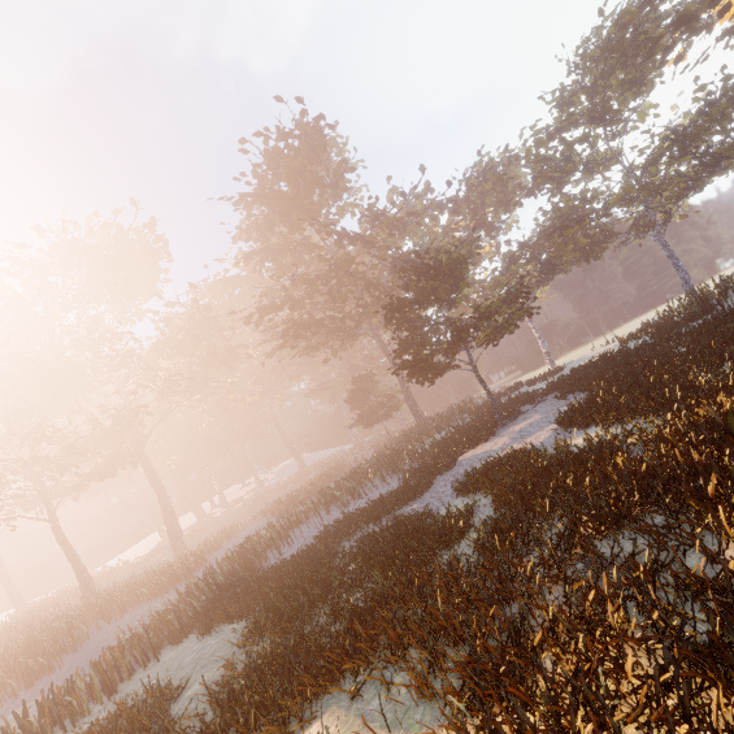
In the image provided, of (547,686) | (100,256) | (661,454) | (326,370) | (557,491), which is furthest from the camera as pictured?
(326,370)

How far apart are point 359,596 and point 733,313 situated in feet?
50.7

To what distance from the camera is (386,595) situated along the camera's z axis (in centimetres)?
712

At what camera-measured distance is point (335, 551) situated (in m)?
12.4

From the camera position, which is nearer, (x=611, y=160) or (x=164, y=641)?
(x=164, y=641)

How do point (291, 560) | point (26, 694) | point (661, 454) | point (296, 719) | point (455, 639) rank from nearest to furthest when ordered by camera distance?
point (455, 639) < point (296, 719) < point (661, 454) < point (291, 560) < point (26, 694)

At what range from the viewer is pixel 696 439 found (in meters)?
6.82

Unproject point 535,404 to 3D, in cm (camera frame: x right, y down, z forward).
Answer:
(780, 177, 1895)

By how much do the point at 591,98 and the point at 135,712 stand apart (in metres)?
36.5

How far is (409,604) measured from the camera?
6392 mm

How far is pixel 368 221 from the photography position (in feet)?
98.3

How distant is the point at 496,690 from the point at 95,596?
37649 millimetres

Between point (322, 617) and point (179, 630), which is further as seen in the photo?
point (179, 630)

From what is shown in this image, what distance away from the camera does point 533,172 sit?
2940 centimetres

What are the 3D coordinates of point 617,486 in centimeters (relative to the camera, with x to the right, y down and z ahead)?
(395, 189, 639)

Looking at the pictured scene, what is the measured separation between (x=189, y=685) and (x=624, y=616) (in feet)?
30.4

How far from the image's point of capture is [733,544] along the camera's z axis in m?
4.35

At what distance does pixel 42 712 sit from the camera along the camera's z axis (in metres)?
11.2

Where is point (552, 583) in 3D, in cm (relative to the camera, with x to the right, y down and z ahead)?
(247, 288, 536)

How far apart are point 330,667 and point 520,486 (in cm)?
526

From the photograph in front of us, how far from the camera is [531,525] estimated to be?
7412 millimetres

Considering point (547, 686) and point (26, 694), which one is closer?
point (547, 686)

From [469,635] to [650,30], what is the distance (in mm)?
33822
